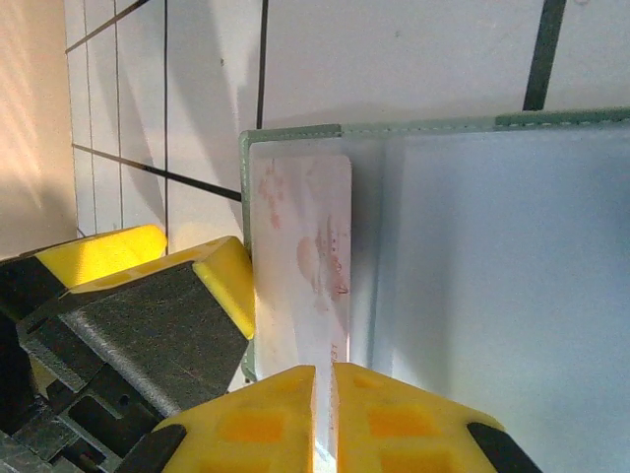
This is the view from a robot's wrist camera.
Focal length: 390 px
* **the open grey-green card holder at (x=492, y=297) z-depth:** 8.6 centimetres
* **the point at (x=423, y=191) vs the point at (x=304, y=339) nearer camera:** The point at (x=423, y=191)
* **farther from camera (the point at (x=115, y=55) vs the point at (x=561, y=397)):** The point at (x=115, y=55)
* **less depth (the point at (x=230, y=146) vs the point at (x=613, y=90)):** The point at (x=613, y=90)
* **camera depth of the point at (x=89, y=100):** 36.6 centimetres
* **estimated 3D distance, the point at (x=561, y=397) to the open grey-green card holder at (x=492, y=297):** 2.3 centimetres
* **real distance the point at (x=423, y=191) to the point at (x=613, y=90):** 4.1 centimetres
